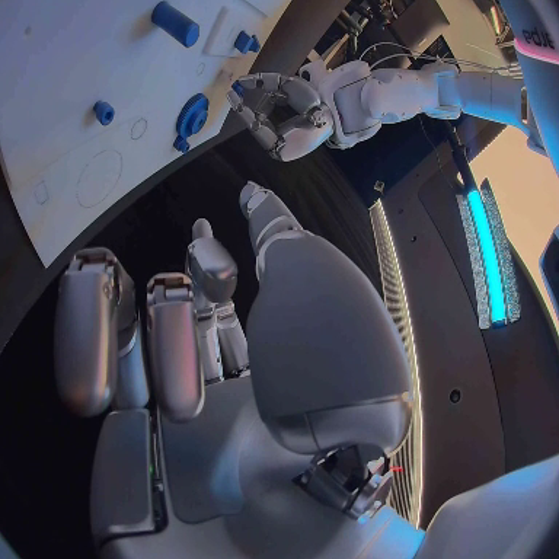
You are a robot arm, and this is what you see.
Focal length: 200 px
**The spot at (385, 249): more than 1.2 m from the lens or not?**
yep

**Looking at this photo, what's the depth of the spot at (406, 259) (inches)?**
97.3 in

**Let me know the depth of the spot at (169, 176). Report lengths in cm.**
33.9 cm

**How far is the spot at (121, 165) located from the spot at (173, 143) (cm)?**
10.3 cm

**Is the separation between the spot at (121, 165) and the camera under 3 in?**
nope

